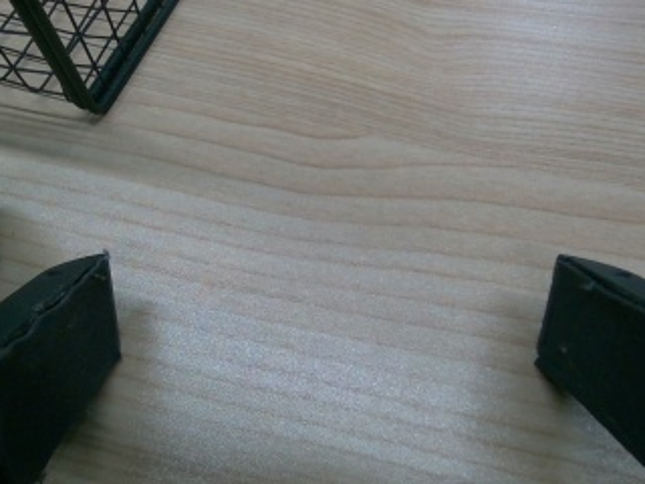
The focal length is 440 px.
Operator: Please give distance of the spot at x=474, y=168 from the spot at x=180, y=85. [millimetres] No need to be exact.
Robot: 88 mm
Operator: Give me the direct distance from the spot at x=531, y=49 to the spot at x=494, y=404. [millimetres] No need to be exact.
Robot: 111 mm
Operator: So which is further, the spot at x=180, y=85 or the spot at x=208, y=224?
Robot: The spot at x=180, y=85
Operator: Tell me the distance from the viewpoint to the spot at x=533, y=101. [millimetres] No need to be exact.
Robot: 132 mm
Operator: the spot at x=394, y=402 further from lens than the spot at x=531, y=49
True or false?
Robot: False
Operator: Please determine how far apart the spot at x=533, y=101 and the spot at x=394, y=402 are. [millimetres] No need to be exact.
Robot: 96 mm
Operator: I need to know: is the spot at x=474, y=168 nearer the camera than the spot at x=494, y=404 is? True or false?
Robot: False
